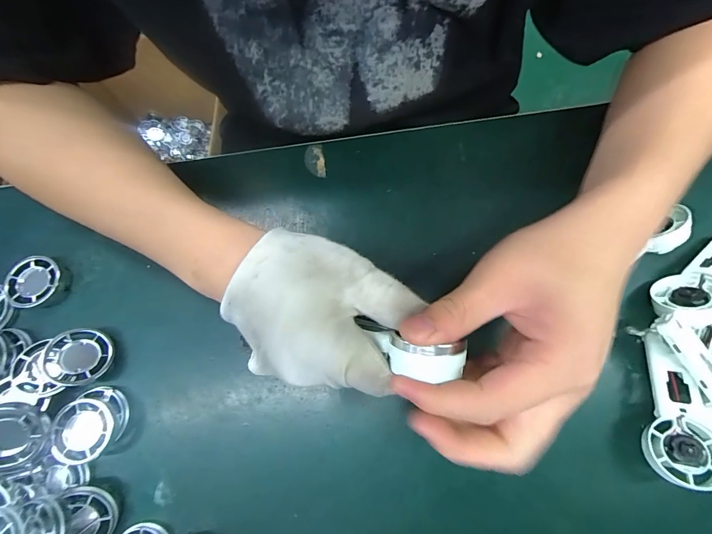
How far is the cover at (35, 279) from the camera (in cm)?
25.8
